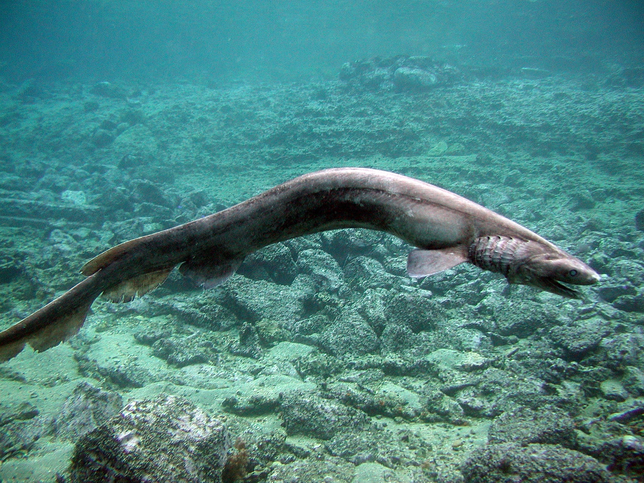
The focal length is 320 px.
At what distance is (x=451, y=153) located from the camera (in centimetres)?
1697

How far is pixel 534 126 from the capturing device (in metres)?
17.3

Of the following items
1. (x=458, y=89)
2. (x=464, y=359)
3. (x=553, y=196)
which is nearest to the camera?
(x=464, y=359)

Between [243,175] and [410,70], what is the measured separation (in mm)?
14089

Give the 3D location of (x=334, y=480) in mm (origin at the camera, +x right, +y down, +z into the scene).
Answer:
(128, 2439, 3281)

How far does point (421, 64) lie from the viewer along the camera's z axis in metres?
23.7

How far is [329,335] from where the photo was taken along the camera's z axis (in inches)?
232

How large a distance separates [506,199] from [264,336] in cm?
1056

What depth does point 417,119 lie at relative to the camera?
19234 millimetres

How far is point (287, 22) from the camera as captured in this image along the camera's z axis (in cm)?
7669

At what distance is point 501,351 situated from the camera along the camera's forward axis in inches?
209

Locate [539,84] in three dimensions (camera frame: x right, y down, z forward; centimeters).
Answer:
(1626, -1174, 2403)

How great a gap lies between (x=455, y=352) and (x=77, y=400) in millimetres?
5645

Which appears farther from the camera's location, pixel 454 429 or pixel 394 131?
pixel 394 131

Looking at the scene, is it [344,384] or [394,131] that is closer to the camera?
[344,384]

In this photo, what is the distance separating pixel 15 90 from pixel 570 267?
174 feet

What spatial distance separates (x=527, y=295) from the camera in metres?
6.55

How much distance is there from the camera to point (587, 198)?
12.0 m

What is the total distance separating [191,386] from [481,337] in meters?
4.87

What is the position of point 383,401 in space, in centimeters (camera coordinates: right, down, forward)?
(85, 221, 445)

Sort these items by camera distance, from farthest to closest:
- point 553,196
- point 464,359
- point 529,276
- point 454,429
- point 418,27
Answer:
1. point 418,27
2. point 553,196
3. point 464,359
4. point 454,429
5. point 529,276

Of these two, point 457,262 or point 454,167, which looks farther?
point 454,167

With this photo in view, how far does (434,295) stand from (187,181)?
52.3 feet
